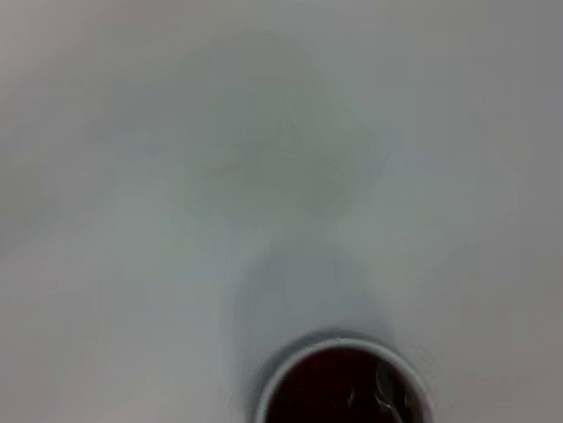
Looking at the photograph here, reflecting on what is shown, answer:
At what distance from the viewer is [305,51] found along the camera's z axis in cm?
39.8

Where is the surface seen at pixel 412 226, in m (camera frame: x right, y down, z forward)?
(0.080, 0.009, 0.369)

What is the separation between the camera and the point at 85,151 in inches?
15.01

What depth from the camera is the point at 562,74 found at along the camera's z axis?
0.392 m

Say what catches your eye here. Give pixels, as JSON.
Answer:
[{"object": "cup", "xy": [338, 395]}]

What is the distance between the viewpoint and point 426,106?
0.388 metres

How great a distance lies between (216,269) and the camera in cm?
36.3

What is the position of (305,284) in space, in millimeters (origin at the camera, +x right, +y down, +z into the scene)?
(14, 43, 360)

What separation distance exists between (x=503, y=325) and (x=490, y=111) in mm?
133

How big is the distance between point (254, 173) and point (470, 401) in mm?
182

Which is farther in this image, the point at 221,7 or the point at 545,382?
the point at 221,7

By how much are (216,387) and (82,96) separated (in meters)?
0.200

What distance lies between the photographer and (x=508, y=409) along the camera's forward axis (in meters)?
0.343

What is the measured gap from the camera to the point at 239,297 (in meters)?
0.359

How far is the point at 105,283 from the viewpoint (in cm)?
36.1

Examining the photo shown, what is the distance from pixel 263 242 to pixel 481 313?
13.4 centimetres
